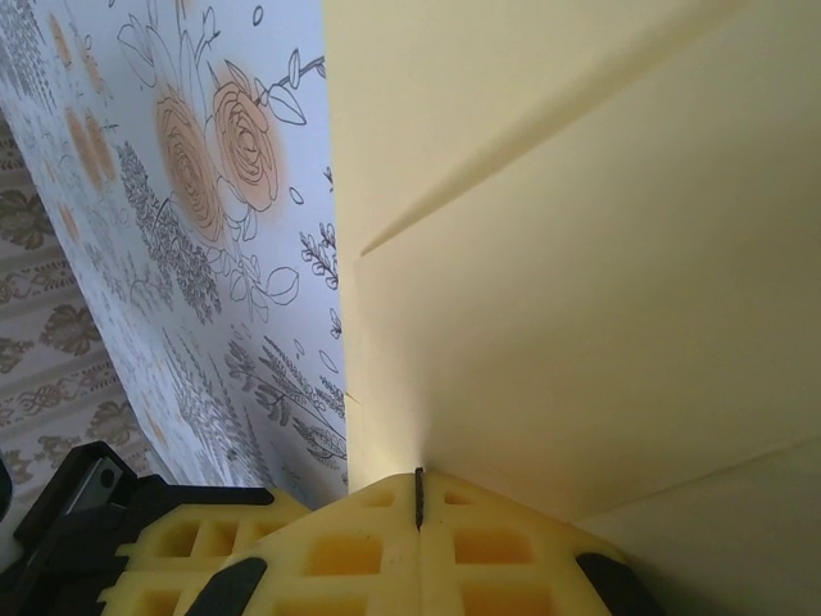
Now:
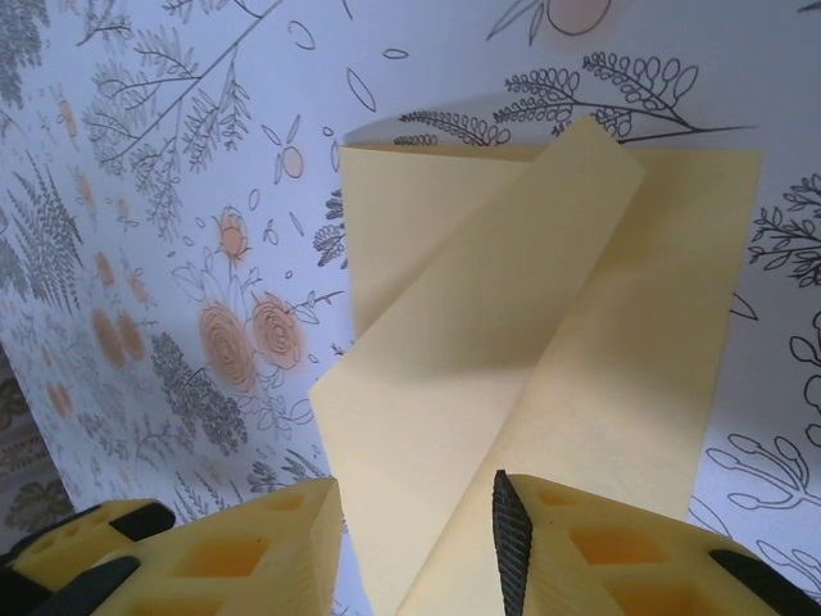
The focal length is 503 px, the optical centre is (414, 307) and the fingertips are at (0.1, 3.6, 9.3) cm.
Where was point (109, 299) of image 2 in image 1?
[74, 91]
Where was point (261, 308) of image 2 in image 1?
[222, 96]
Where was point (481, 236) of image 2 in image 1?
out of view
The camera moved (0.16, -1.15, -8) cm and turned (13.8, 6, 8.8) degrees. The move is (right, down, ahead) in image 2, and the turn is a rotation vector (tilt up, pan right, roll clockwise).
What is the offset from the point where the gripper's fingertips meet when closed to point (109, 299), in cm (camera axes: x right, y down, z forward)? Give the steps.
Match in image 1: (74, 91)
Lens distortion: small
Without the rotation = (74, 91) rotated by (-13.8, -6, -8.8) degrees = (-6, 270)
Parallax in x = -6 - 109 = -115 px
Pixels from centre = -6 - 414 = -420 px
Depth = (focal length × move right - pixels from centre × move ahead) / parallax = (503 × 0.16 - (-420) × (-8)) / (-115) = (80.48 - 3360) / (-115) = -3279.52 / (-115) = 28.5 cm
Right of the camera ≈ -17.5 cm
Down from the camera ≈ -0.5 cm
From the fingertips = (right, down, depth) - fingertips = (-17.5, -0.5, 28.5) - (0.1, 3.6, 9.3) = (-17.6, -4.1, 19.2) cm
Would closing now pinch that exact spot? no
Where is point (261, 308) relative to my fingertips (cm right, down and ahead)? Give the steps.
Match in image 1: (222, 96)
Lens distortion: small
Without the rotation = (222, 96) rotated by (-13.8, -6, -8.8) degrees = (152, 255)
Parallax in x = 152 - 261 = -109 px
Pixels from centre = 152 - 414 = -262 px
Depth = (focal length × move right - pixels from centre × move ahead) / parallax = (503 × 0.16 - (-262) × (-8)) / (-109) = (80.48 - 2096) / (-109) = -2015.52 / (-109) = 18.5 cm
Right of the camera = (x - centre x) × depth / focal length = (261 - 414) × 18.5 / 503 = -5.6 cm
Down from the camera = (y - centre y) × depth / focal length = (308 - 307) × 18.5 / 503 = 0.0 cm
From the fingertips = (right, down, depth) - fingertips = (-5.6, 0.0, 18.5) - (0.1, 3.6, 9.3) = (-5.7, -3.6, 9.2) cm
Would closing now pinch that exact spot? no
